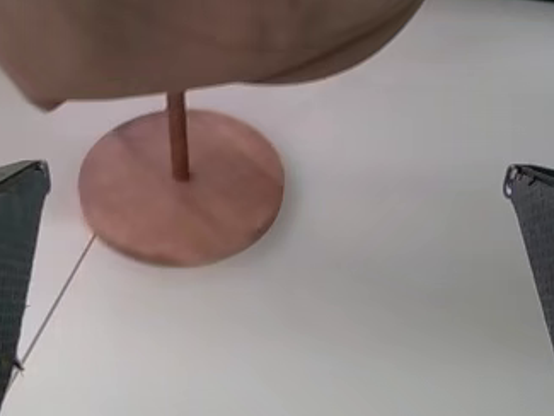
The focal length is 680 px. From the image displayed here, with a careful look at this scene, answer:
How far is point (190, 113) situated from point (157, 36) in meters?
0.204

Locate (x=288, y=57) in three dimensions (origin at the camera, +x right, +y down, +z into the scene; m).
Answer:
(0.005, -0.065, 0.287)

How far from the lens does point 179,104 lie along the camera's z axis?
15.64 inches

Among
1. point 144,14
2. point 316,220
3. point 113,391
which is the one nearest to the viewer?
point 144,14

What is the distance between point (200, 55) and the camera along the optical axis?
0.281 meters

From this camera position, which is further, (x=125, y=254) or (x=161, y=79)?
(x=125, y=254)

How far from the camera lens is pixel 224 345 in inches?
14.55

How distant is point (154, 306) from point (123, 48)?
163 millimetres

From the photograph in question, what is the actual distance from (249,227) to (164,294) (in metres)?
0.068

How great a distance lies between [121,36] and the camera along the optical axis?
27.3 cm

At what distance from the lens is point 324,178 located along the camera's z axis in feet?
1.515

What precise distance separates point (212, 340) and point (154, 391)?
1.65 inches

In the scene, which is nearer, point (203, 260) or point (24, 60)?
point (24, 60)

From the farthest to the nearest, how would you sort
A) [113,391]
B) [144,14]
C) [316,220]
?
1. [316,220]
2. [113,391]
3. [144,14]

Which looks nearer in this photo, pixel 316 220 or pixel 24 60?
pixel 24 60

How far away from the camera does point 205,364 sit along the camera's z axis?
1.184ft

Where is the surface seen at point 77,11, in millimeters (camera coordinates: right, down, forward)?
(-82, -81, 265)

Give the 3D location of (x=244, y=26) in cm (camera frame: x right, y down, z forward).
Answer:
(-1.4, -7.7, 27.8)

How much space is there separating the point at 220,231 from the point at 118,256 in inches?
2.50

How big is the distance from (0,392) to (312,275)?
0.328m

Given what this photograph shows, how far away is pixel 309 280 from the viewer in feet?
1.324

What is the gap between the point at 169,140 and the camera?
418 millimetres

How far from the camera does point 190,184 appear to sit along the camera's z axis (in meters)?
0.434
